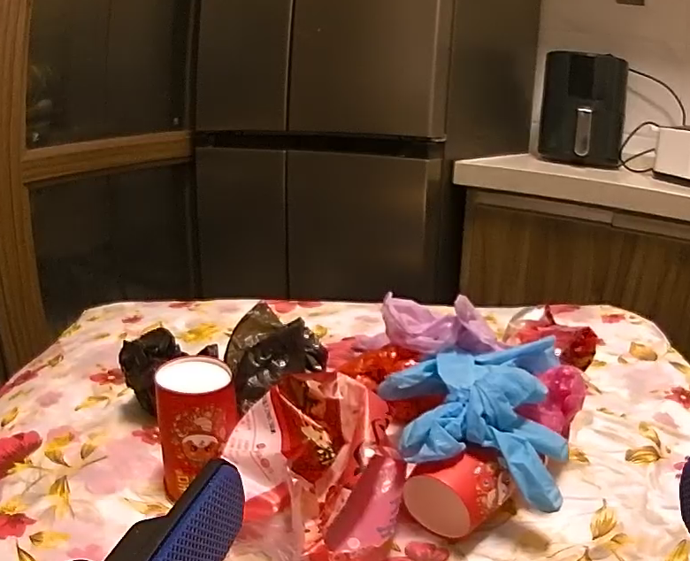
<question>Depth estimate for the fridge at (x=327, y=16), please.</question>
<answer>1.080m</answer>
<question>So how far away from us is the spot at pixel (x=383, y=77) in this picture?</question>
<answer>1.044m</answer>
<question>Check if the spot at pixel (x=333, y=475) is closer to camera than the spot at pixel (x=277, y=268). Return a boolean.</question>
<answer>True</answer>
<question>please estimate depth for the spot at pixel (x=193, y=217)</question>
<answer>1.522m</answer>
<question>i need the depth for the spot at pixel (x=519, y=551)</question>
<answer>0.304m</answer>
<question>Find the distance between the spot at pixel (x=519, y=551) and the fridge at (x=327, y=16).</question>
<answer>1.092m</answer>
